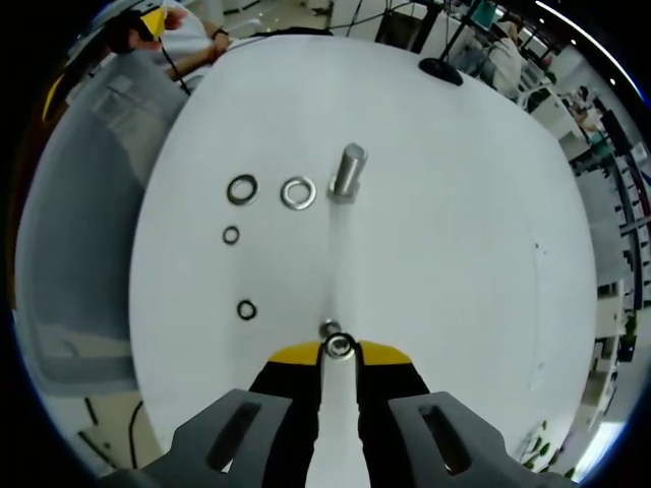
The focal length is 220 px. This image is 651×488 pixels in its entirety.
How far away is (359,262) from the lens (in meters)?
0.201

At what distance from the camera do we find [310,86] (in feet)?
0.817

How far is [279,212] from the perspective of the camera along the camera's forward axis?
0.661ft

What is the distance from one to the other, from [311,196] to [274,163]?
0.192 ft

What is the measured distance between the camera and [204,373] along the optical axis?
15.7 cm

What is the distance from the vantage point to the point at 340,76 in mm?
263

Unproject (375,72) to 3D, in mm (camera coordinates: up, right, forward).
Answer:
(306, 74, 278)

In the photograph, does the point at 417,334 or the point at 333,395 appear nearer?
the point at 333,395

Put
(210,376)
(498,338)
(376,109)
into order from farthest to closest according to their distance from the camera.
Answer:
1. (376,109)
2. (498,338)
3. (210,376)

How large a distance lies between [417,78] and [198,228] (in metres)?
0.436

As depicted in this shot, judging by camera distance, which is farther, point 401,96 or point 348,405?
point 401,96

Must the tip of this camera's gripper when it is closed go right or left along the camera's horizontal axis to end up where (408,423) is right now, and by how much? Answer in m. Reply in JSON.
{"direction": "right", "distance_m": 0.019}

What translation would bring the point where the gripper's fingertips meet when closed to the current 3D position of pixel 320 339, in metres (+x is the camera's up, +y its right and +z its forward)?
(-0.019, -0.015, 0.055)

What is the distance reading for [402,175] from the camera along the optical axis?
0.752 feet

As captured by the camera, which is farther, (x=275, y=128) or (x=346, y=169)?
(x=275, y=128)

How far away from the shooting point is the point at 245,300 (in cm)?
18.0

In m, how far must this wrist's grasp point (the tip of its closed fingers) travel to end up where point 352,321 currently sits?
0.064

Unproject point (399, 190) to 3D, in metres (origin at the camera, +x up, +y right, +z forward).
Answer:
(0.064, 0.072, 0.224)

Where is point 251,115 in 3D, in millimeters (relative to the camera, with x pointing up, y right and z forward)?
(172, -105, 226)

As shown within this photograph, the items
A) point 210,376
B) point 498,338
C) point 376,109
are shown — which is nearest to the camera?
point 210,376

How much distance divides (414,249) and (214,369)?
0.234 meters

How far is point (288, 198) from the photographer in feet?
0.672

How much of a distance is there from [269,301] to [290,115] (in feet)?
0.723

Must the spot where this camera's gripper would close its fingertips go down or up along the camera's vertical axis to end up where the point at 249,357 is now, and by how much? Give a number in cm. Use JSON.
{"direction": "down", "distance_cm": 3.8}

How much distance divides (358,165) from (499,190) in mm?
260

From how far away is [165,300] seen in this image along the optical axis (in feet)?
0.547
